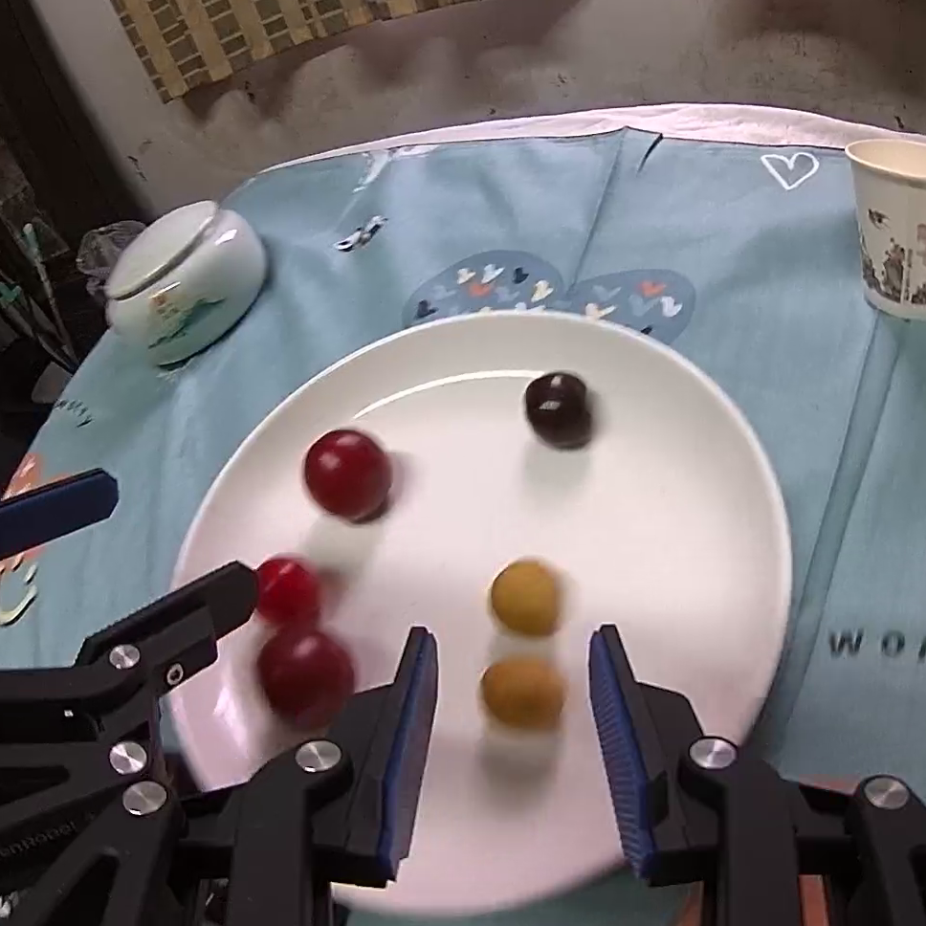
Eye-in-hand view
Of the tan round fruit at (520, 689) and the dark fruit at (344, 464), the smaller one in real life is the tan round fruit.
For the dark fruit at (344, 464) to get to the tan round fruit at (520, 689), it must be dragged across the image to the right.
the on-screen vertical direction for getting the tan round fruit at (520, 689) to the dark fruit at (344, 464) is up
